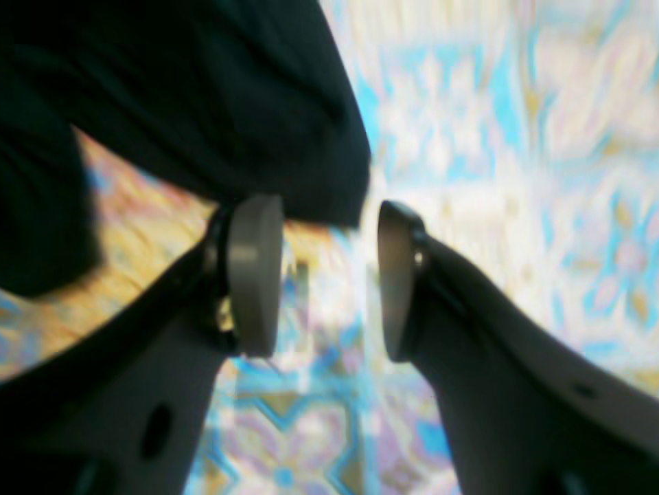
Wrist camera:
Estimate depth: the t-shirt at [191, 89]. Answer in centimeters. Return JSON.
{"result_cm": 20.9}

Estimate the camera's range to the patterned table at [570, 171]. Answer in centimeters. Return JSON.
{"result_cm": 19.1}

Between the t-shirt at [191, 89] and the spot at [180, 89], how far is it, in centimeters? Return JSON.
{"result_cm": 0.7}

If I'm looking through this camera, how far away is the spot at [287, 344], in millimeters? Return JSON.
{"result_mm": 188}

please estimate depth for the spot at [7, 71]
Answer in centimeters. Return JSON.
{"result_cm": 21.7}

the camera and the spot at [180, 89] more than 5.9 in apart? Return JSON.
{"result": true}

